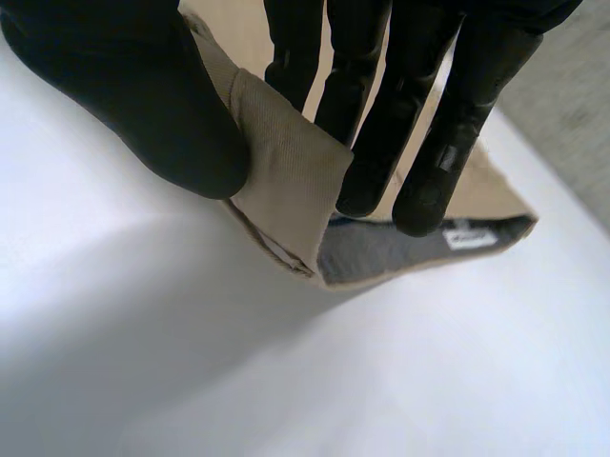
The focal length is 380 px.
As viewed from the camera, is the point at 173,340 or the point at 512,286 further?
the point at 512,286

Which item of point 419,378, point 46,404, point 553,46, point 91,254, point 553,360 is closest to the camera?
point 46,404

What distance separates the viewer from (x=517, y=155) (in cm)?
54.1

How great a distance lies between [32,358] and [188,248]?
7.7 cm

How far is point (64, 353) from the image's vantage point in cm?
14.4

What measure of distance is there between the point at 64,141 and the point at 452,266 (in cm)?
27.4

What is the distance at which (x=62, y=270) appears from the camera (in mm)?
159

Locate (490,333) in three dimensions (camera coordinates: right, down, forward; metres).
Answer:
(0.141, 0.081, 0.278)

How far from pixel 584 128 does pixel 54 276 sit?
673 millimetres

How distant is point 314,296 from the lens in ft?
0.71

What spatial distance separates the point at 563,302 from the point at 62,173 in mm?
433

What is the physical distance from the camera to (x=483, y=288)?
0.31 m

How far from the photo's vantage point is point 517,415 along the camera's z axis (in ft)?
0.81

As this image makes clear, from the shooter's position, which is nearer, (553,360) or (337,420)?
(337,420)

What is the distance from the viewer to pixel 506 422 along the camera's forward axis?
237mm

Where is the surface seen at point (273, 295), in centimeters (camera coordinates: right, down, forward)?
(-1.5, 3.8, 20.1)

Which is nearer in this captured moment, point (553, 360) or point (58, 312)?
point (58, 312)

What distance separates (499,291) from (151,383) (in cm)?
28.1

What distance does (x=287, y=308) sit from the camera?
0.20 meters

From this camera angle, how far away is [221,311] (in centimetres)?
18.2

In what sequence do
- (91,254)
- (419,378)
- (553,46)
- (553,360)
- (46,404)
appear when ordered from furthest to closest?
1. (553,46)
2. (553,360)
3. (419,378)
4. (91,254)
5. (46,404)

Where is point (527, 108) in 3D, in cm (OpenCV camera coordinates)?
(35.9, -18.7, 59.1)
